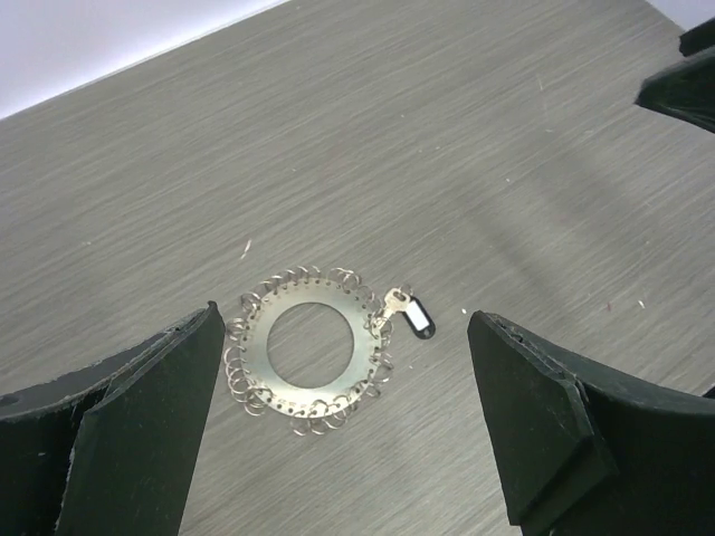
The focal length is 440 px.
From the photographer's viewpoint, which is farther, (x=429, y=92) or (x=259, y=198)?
(x=429, y=92)

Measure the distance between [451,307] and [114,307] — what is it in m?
0.35

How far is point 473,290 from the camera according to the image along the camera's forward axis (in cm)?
45.6

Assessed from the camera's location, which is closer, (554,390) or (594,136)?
(554,390)

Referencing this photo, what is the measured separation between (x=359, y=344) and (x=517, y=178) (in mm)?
271

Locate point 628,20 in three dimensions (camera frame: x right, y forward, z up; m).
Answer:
(0.386, 0.619, 0.357)

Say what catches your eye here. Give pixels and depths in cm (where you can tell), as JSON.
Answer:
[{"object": "dark-headed key", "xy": [416, 316], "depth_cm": 44.2}, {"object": "keyring", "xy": [365, 342]}]

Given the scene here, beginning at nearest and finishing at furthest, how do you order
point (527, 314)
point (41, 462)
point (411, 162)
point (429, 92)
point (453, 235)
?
point (41, 462) → point (527, 314) → point (453, 235) → point (411, 162) → point (429, 92)

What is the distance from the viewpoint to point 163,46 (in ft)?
1.94

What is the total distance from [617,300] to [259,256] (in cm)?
37.8

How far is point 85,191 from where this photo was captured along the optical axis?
50.5cm

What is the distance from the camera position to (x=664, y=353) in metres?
0.43

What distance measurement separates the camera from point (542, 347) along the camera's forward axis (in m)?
0.10

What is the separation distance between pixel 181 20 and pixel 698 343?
2.374 feet

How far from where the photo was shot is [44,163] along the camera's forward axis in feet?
1.71

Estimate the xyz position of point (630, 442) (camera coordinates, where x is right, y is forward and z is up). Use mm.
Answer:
(42, 66, -26)

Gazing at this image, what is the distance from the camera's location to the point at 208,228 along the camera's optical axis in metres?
0.49

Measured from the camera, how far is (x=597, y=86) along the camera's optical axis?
0.57 metres
